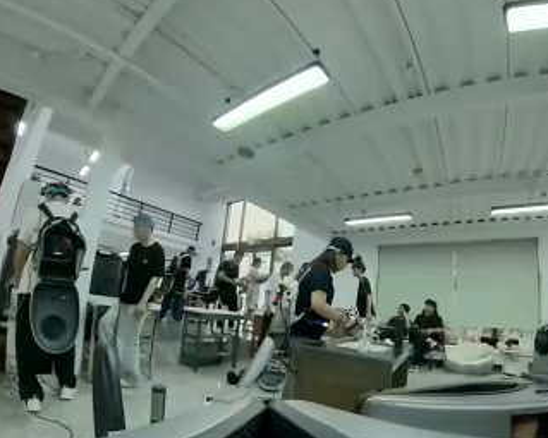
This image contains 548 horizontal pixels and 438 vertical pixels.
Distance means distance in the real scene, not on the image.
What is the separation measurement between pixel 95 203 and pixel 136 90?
1253 mm

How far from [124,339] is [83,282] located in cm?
70.3

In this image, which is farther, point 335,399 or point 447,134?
point 447,134

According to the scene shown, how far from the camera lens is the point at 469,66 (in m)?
1.738

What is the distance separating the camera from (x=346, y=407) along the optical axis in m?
0.979

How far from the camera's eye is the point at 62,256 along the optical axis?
1433mm

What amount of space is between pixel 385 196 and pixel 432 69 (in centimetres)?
239.4

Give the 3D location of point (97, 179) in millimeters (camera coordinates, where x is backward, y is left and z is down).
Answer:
(-2451, 1851, -472)

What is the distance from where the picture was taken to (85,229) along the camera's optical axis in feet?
7.358

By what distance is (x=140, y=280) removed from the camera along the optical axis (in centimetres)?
204.8

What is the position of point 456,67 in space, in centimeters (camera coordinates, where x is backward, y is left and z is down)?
(-180.2, -148.0, -130.7)

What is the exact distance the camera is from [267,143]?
3268 millimetres

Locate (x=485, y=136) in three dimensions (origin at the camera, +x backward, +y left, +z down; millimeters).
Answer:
(-2441, -2334, -1008)

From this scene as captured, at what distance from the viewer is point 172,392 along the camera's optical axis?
6.601 feet

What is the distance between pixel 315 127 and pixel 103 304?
9.449ft

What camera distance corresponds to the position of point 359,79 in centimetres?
216.4

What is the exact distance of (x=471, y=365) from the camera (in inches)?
130.22

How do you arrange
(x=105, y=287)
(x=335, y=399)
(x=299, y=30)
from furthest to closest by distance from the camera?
(x=105, y=287), (x=299, y=30), (x=335, y=399)

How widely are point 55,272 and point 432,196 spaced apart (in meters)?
4.465

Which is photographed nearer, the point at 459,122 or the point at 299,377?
the point at 299,377

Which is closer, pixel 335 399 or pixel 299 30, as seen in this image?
pixel 335 399

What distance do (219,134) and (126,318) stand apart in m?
2.328

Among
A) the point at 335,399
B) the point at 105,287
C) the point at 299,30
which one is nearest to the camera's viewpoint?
the point at 335,399
